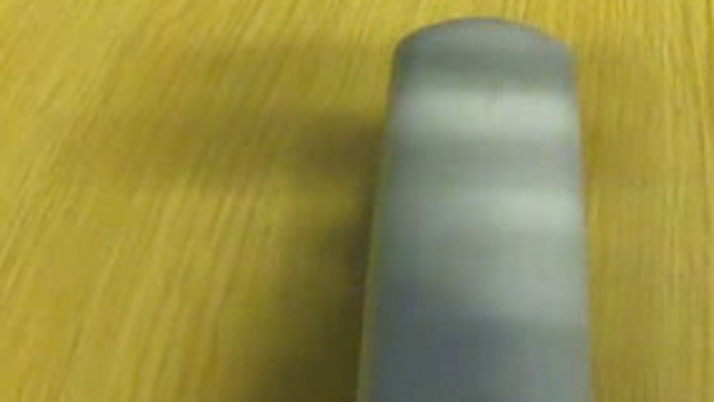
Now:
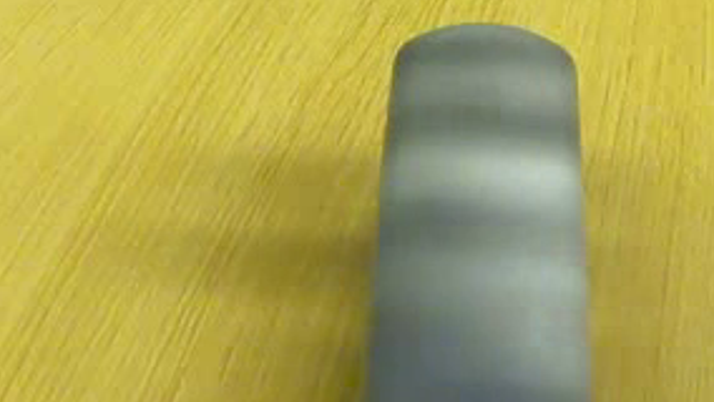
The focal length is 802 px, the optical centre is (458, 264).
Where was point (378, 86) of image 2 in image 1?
[220, 30]
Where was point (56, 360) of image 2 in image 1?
out of view
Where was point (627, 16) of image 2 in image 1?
out of view
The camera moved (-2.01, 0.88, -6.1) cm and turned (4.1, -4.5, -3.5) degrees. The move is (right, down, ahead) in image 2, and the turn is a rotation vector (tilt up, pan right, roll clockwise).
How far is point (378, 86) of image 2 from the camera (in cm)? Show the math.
In image 1: (220, 30)
Lens distortion: too large to triangulate
Depth: about 30.8 cm
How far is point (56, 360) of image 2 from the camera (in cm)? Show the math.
In image 1: out of view, so can't triangulate
Depth: about 23.2 cm
